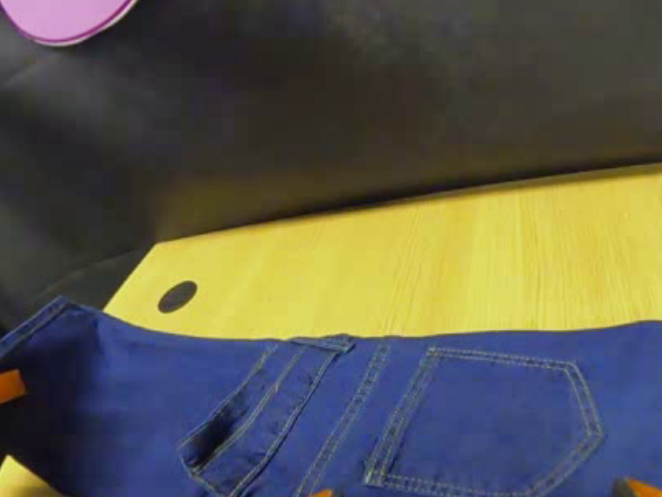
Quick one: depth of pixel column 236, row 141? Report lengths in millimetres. 580
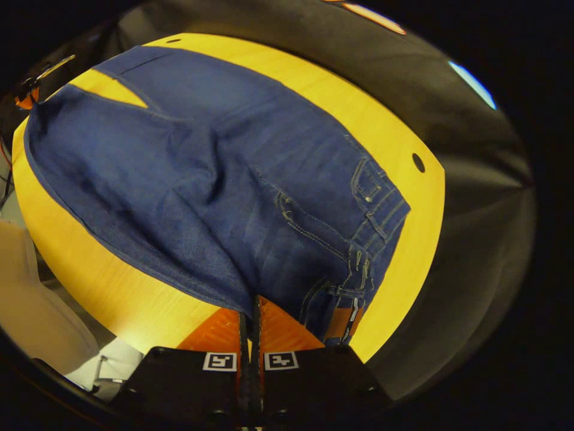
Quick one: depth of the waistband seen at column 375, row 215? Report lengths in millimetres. 266
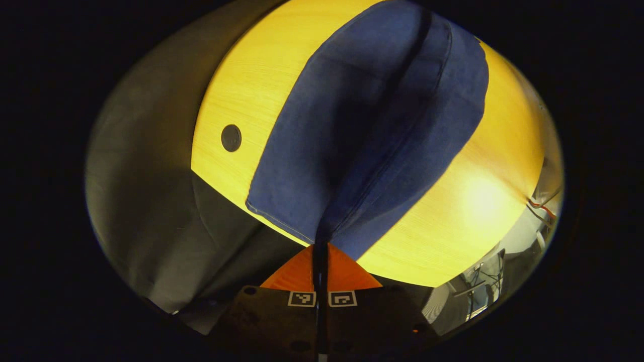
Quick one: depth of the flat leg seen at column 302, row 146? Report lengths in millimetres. 192
